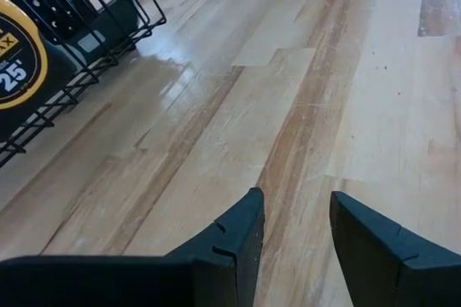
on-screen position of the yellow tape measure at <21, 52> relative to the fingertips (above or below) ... Above.
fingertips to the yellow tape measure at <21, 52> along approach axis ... 91 millimetres.
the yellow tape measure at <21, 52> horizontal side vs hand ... Left.
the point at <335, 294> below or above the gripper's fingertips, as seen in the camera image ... Below.
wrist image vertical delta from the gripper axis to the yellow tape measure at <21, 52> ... 58 millimetres up.
